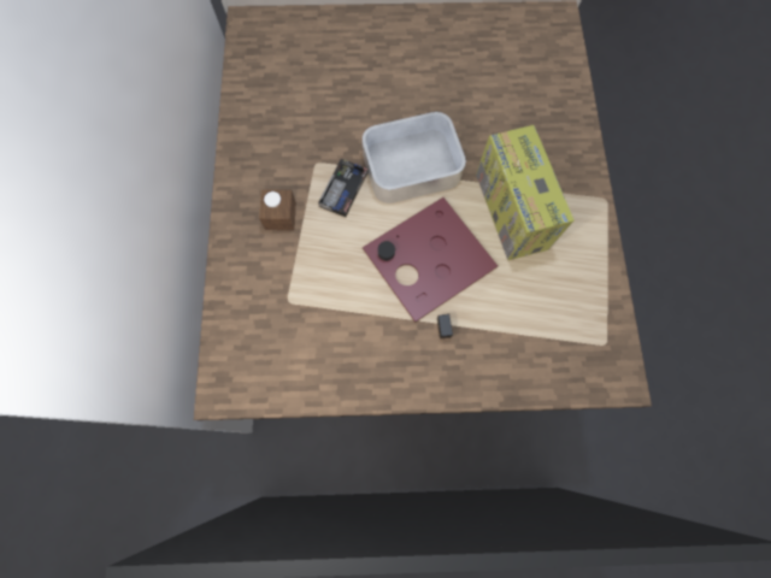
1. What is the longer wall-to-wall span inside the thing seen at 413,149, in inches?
around 7.3 inches
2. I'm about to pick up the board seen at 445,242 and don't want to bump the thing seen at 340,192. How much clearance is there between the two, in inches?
around 3.1 inches
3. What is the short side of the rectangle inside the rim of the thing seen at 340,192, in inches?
around 2.2 inches
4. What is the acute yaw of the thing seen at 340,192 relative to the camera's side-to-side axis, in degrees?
around 67 degrees
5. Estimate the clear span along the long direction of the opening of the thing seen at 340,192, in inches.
around 4.3 inches
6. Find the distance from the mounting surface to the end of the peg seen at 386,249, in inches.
around 0.8 inches
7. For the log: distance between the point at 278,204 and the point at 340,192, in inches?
around 5.6 inches
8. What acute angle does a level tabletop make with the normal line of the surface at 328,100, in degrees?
around 90 degrees
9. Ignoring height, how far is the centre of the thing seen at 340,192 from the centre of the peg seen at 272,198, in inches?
around 5.9 inches
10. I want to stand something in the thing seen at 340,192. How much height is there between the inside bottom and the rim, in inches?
around 0.7 inches
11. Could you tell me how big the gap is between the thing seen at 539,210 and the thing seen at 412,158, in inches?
around 1.3 inches
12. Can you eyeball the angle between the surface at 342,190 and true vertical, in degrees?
around 90 degrees
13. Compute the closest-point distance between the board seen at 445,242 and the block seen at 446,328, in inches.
around 0.7 inches
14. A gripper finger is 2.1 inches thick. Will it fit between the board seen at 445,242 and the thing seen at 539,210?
no
